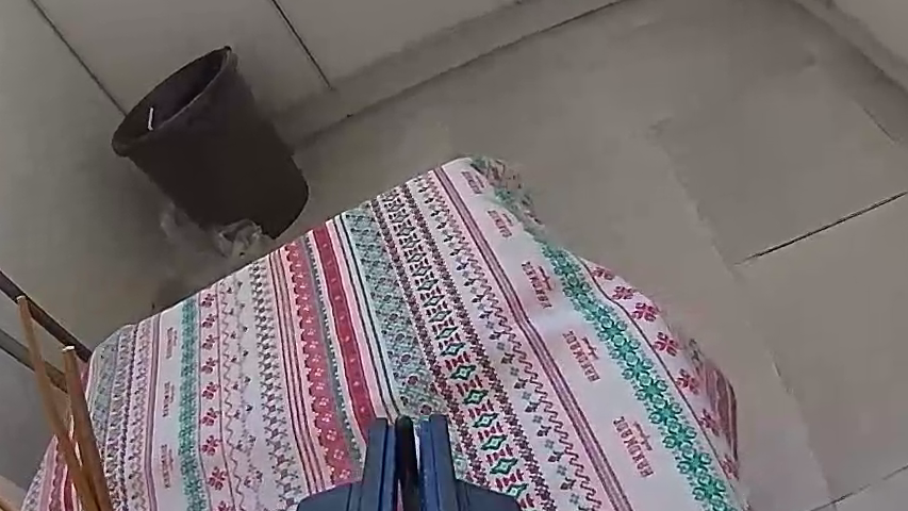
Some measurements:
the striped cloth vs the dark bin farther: the dark bin
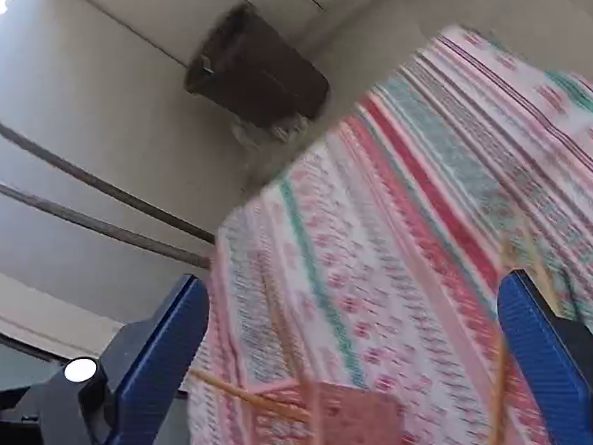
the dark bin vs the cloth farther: the dark bin
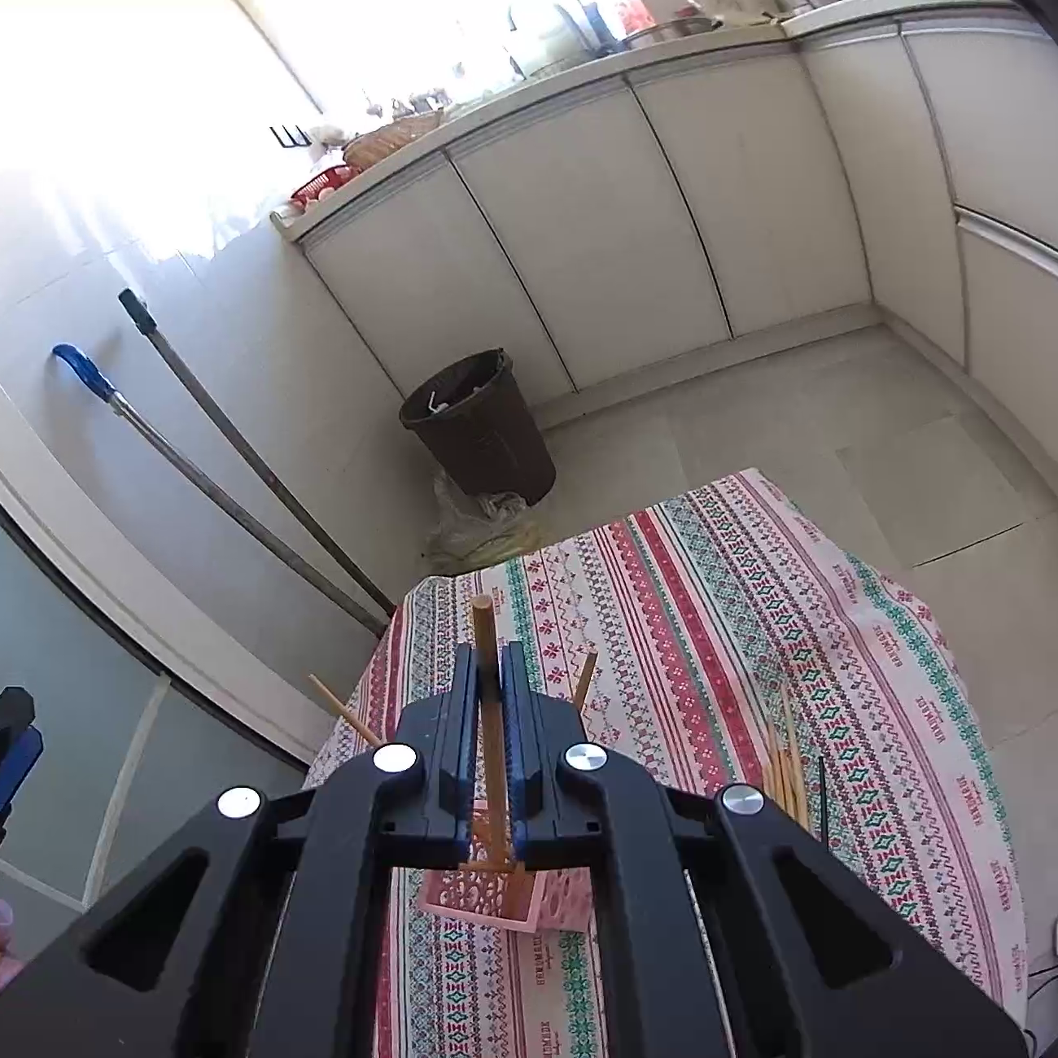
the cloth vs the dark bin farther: the dark bin
